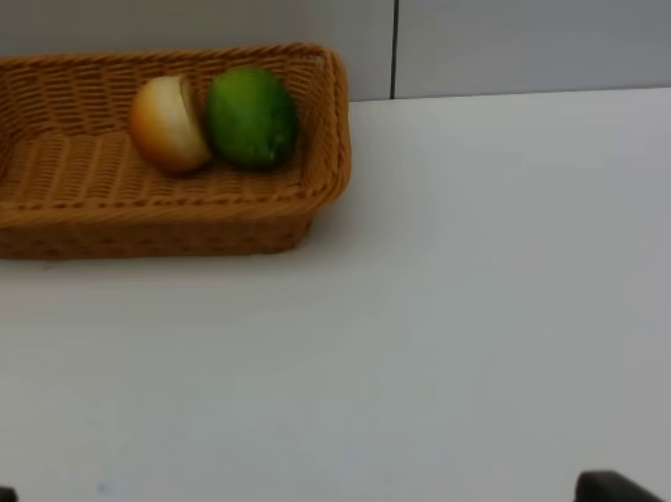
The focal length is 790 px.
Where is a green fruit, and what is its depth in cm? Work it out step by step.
Pixel: (251, 111)
Edge pixels: (251, 68), (251, 167)
Span in pixels = 167 - 68 = 99 px
Actual span: about 6.9 cm
Distance = focal length * actual span / span in pixels = 790 * 6.9 / 99 = 55.1 cm
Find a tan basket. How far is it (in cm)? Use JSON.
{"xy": [28, 166], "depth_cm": 60.9}
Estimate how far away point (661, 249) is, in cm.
51.4
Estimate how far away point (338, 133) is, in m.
0.516
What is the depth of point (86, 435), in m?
0.451
